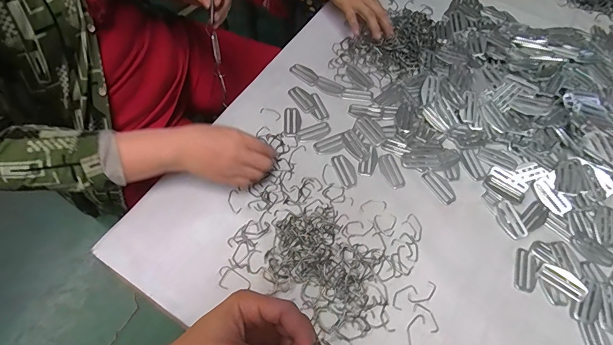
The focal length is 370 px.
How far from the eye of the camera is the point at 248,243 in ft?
1.65

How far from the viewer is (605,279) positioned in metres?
0.50

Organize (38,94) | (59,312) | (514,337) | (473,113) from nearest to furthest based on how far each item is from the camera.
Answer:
(514,337) → (38,94) → (473,113) → (59,312)

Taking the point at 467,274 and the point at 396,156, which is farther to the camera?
the point at 396,156

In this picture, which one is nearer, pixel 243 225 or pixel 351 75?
pixel 243 225

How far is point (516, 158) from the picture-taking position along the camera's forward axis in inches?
23.11

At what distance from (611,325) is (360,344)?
0.32 metres

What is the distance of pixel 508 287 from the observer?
1.614ft

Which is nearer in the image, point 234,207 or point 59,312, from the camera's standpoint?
point 234,207

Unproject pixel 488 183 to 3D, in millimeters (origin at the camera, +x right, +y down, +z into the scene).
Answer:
(282, 17, 570)

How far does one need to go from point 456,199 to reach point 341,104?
243 millimetres

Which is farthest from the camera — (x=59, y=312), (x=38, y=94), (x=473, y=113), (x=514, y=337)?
(x=59, y=312)

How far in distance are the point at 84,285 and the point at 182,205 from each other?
3.200ft

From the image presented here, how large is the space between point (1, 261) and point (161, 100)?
112.0 cm

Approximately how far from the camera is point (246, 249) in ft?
1.64

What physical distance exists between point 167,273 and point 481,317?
41.3 cm

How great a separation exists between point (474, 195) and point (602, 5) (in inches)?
23.98

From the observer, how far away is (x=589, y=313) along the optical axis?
1.556ft

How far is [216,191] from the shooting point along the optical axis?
21.15 inches

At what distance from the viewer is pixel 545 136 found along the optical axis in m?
0.59

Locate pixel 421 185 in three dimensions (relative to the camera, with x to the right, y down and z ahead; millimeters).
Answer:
(176, 20, 562)

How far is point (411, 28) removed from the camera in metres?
0.71

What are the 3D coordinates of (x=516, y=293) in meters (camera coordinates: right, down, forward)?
(0.280, 0.160, 0.489)
